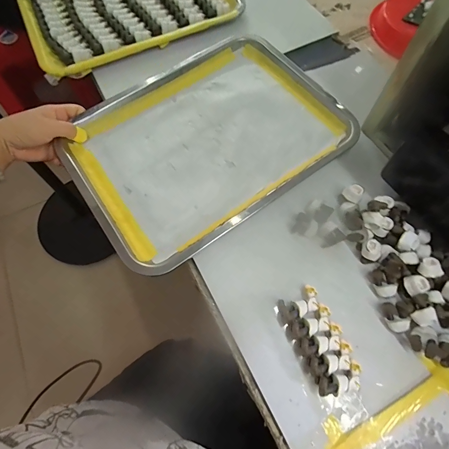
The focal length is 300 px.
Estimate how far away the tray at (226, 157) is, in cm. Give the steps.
Edges: (94, 217), (307, 74)
True span ≈ 35.1 cm
Apparent span = √((307 − 94)² + (217 − 74)²) = 257 px
Depth = focal length × true span / apparent span = 300 × 35.1 / 257 = 41.0 cm
